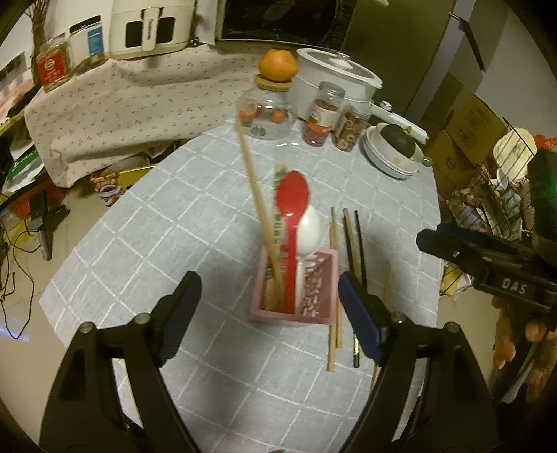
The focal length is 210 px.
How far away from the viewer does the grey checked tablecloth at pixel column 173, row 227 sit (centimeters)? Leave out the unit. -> 30.1
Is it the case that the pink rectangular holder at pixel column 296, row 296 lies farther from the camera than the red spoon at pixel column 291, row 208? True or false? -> True.
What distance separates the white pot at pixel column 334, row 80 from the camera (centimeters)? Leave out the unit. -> 39.1
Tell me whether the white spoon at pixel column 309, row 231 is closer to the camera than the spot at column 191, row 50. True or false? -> True.
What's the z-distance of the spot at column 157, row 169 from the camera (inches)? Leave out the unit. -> 14.0
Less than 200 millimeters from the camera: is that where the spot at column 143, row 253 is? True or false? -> False.
